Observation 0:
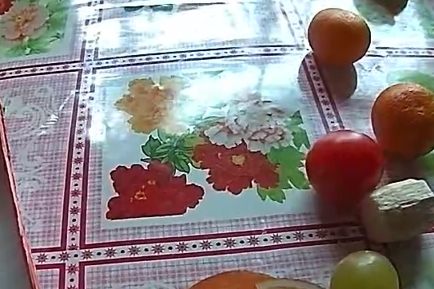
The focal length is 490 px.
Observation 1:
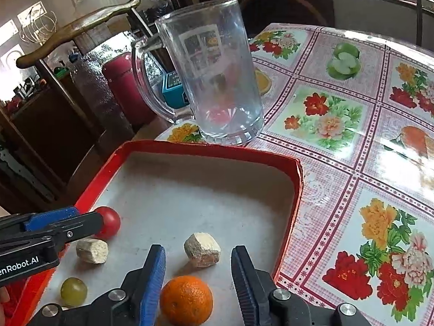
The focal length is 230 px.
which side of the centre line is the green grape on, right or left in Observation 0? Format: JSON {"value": "right"}
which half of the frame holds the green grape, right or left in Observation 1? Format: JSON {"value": "left"}
